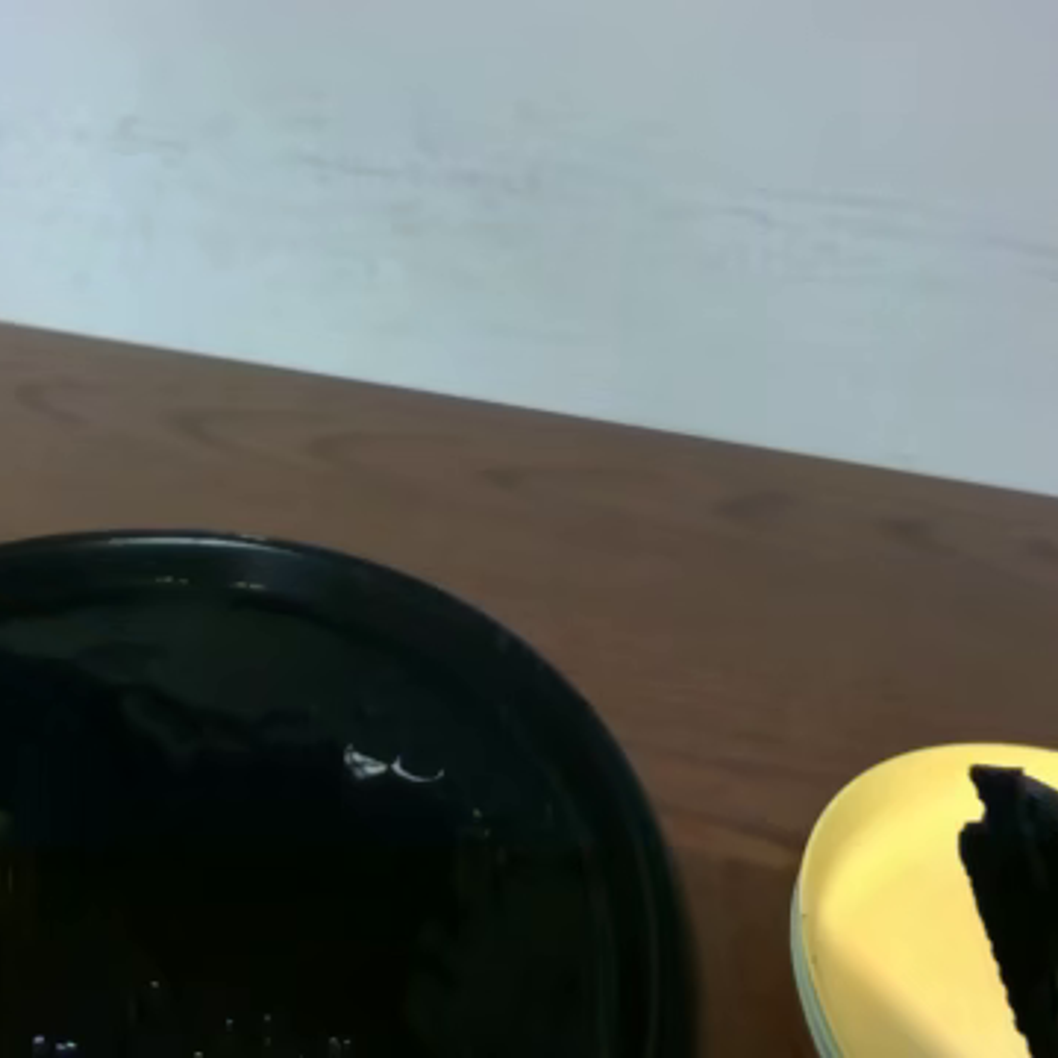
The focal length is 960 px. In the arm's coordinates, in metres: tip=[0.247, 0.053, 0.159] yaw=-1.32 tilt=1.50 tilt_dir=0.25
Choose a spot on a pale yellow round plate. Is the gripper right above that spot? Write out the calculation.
Pale yellow round plate: pixel (891, 959)
Going straight down, the gripper lands: below the picture
Error right in the picture ≈ 0.134 m
Error up in the picture ≈ 0.121 m
Picture right, in the arm's axes = (cos(yaw), sin(yaw)) = (cos(-1.32), sin(-1.32)) = (0.248, -0.969)
Picture up, in the arm's axes = (-sin(yaw), cos(yaw)) = (0.969, 0.248)
Move = error right × picture right + error up × picture up = 0.134 × (0.248, -0.969) + 0.121 × (0.969, 0.248) = (0.150, -0.100) m
Target = tip + move = (0.247, 0.053) + (0.150, -0.100) = (0.397, -0.047) m
Length of the move = √(0.150² + (-0.100)²) = 0.180 m
Lined up (within 0.02 m)? 0.180 ≥ 0.02, so no
